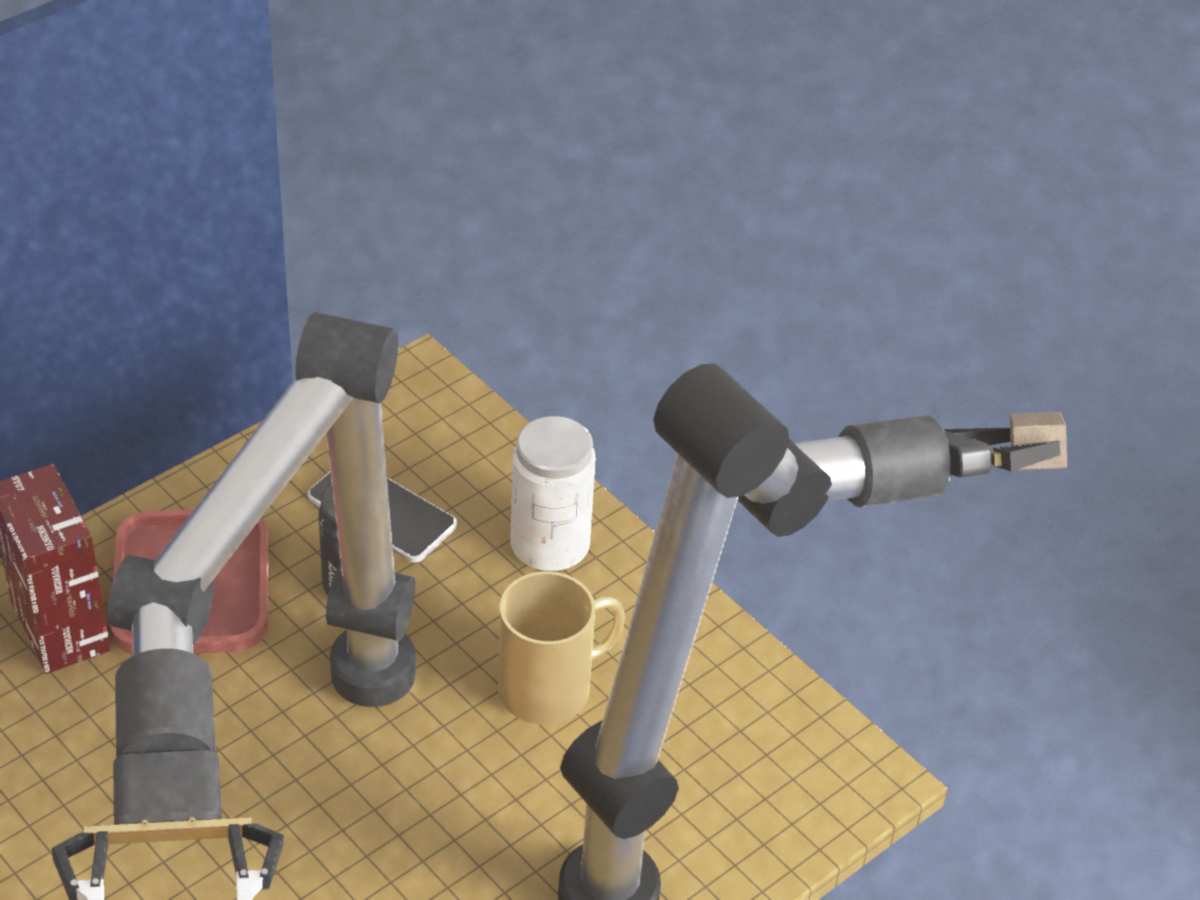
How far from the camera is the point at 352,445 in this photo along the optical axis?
6.080 feet

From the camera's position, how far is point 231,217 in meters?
2.58

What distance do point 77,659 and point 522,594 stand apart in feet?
1.36

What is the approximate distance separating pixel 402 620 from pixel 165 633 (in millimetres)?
320

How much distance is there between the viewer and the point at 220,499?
1796mm

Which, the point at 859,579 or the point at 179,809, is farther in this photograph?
the point at 859,579

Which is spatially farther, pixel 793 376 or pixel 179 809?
pixel 793 376

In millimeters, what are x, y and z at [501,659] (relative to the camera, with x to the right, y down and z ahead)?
(-88, 188, 2086)

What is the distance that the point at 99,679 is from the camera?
83.49 inches

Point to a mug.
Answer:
(546,666)

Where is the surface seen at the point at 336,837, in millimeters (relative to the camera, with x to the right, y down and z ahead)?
(-228, 336, 2013)

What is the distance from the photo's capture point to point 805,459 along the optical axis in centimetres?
184.2

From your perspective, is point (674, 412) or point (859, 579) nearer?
point (674, 412)

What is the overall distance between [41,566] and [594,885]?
1.825ft

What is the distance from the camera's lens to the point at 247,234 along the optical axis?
2.62 meters

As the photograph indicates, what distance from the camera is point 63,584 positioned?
6.736ft

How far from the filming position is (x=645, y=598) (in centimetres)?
171.5

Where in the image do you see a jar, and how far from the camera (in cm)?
[552,493], 215.4 cm

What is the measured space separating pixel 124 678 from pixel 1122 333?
2.08 meters
